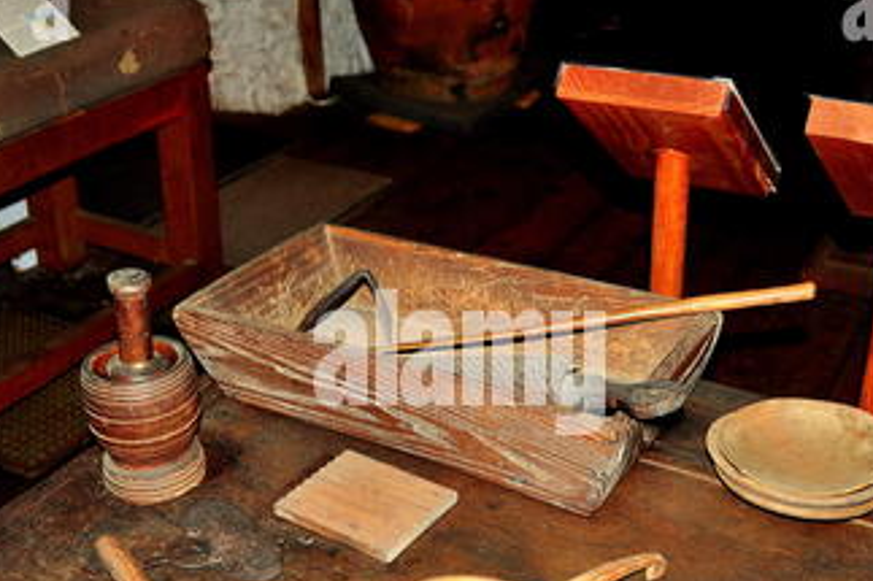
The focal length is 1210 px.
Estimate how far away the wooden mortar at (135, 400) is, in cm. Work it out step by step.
Edges: (129, 267), (151, 505)
Physical span ≈ 33.3 cm
Apparent span = √((151 - 129)² + (505 - 267)²) = 239 px
Distance from the camera = focal length × physical span / apparent span = 1210 × 33.3 / 239 = 168.6 cm
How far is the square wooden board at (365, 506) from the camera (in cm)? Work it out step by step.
Edges: (273, 511), (457, 493)
Physical span ≈ 26.0 cm
Apparent span = √((457 - 273)² + (511 - 493)²) = 185 px
Distance from the camera = focal length × physical span / apparent span = 1210 × 26.0 / 185 = 170.1 cm
